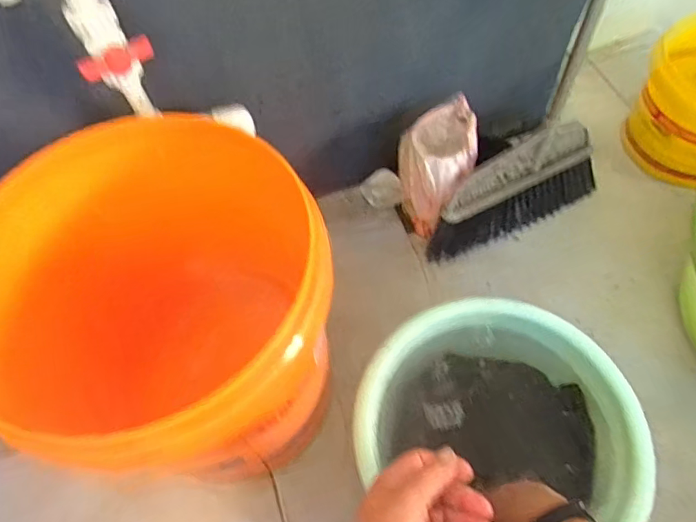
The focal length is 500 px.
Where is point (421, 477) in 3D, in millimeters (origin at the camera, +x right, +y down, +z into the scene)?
(51, 152, 347)

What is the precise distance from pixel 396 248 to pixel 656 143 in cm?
46.4

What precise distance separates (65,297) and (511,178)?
603 millimetres

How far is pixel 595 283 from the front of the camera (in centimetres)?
73.9

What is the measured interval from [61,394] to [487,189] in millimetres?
603

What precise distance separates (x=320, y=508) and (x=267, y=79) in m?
0.55

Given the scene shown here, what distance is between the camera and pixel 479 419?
22.40 inches

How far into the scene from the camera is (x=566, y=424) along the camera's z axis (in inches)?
21.73

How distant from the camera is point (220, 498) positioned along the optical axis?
620 millimetres

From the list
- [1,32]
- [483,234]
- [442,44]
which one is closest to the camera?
[1,32]

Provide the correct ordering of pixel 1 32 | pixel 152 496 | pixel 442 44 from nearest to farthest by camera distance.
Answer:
pixel 1 32, pixel 152 496, pixel 442 44

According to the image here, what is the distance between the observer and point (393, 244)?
2.629 feet

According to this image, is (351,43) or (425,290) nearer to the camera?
(351,43)

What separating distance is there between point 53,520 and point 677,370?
34.16 inches

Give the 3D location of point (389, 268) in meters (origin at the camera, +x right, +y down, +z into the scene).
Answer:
(0.067, 0.012, 0.792)

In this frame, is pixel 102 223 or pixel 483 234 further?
pixel 483 234

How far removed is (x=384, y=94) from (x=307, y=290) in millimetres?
464

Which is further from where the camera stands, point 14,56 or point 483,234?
point 483,234

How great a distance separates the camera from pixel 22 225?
1.485ft

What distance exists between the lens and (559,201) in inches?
31.99

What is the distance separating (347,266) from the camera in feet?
2.61

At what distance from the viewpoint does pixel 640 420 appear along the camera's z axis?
1.738ft

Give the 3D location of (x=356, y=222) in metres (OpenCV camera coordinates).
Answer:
(0.014, -0.065, 0.832)
